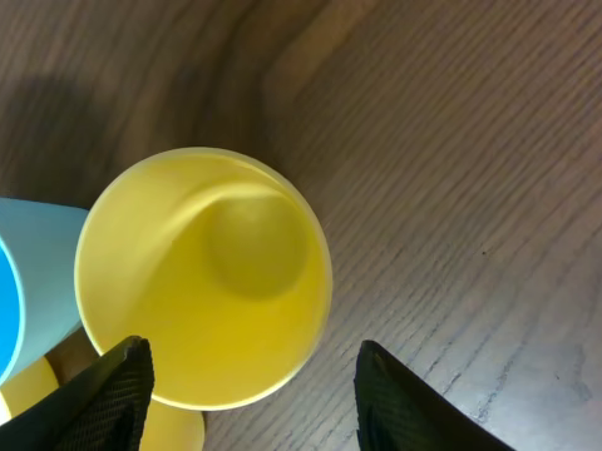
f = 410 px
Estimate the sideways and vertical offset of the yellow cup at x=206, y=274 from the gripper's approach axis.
Left 0.020 m, then down 0.030 m.
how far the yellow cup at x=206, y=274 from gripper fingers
0.099 m.
